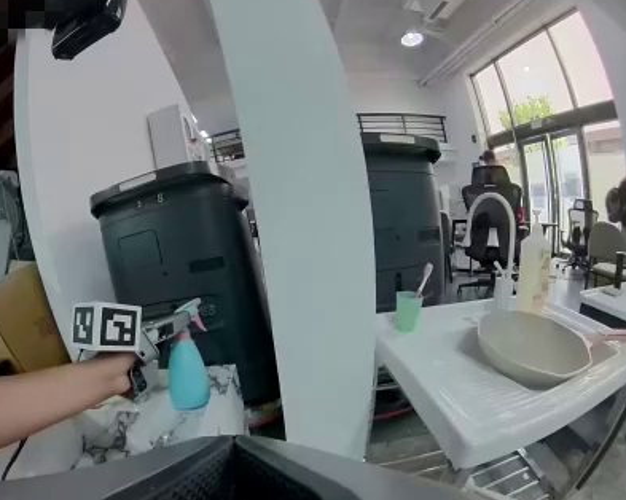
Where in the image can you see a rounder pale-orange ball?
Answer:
Not found.
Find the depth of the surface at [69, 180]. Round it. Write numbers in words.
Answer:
Sixty-nine centimetres.
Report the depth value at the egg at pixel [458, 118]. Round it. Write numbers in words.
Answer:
No egg in view.
